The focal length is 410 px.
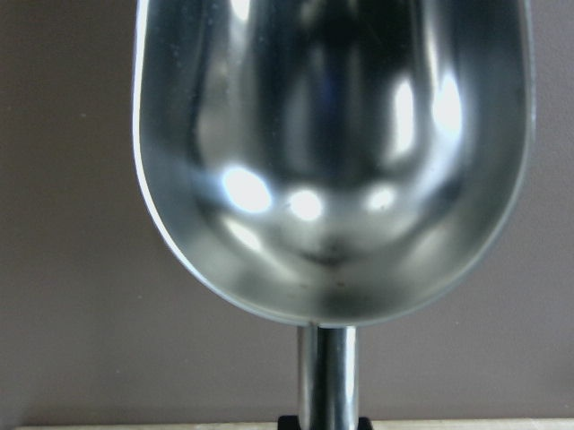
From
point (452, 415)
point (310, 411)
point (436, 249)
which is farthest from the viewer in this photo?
point (452, 415)

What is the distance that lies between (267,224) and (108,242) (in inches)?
3.22

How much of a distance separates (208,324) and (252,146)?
0.10 meters

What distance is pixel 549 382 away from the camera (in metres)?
0.22

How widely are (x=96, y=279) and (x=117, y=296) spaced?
0.040 feet

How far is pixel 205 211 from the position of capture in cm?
13.3

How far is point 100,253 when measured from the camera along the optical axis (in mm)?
177

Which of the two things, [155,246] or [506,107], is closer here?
[506,107]

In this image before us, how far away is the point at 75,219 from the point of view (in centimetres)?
17.1

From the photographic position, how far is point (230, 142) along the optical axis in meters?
0.14

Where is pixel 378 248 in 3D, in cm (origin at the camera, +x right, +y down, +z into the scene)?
(2.9, 1.1, 13.1)

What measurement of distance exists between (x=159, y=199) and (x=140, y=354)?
105mm

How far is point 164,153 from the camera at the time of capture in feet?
0.44

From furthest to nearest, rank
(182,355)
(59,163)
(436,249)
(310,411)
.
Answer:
(182,355)
(59,163)
(436,249)
(310,411)

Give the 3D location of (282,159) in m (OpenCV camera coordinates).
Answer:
(-0.002, -0.018, 0.138)

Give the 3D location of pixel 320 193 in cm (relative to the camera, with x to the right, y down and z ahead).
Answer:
(1.1, -0.7, 13.7)

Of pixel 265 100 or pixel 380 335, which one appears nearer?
pixel 265 100

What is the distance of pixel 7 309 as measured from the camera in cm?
18.5

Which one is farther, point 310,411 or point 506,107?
point 506,107

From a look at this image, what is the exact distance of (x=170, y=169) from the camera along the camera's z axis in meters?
0.13

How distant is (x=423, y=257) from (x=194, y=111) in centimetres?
8.8

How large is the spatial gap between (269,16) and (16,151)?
0.11 metres

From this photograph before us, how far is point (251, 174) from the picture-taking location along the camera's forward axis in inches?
5.38
